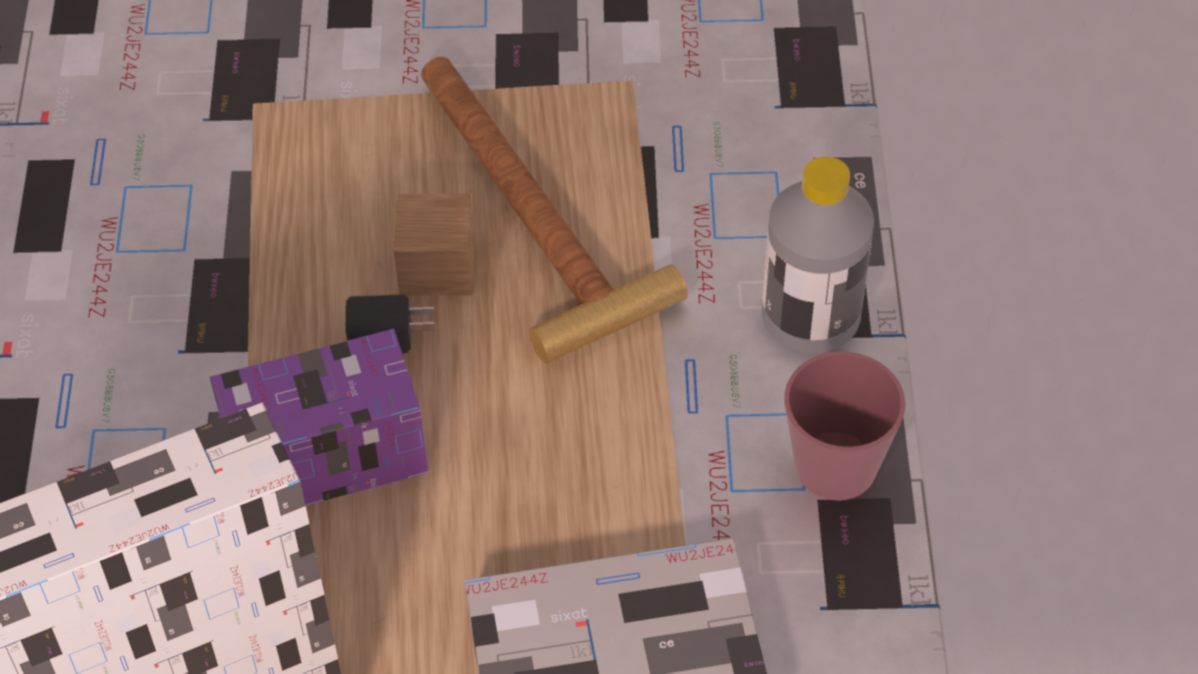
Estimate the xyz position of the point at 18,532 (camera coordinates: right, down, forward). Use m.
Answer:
(-0.292, 0.098, 1.146)

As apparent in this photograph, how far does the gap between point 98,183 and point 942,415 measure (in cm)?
125.0

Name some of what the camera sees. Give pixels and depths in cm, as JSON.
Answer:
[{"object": "plug", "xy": [385, 317], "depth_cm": 153.2}, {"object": "hammer", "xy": [551, 232], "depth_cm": 158.8}]

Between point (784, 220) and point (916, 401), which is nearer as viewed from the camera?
point (784, 220)

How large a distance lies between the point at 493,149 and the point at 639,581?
37.8 cm

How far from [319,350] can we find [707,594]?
29.5 centimetres

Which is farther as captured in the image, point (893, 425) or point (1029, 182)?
point (1029, 182)

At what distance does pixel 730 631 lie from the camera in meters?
1.386

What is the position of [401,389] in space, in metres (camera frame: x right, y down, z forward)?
(-0.126, 0.034, 1.447)

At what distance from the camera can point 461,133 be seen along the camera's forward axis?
1.657 metres

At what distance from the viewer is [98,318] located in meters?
1.580

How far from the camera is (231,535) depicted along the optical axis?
117.3 cm

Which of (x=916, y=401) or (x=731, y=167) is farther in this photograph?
(x=916, y=401)

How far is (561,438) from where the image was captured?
1.516m

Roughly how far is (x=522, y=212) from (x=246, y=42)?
28.3 centimetres

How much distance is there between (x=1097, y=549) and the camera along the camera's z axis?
8.262 ft

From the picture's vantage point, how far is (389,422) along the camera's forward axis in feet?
4.730

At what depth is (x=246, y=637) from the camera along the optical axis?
1254mm
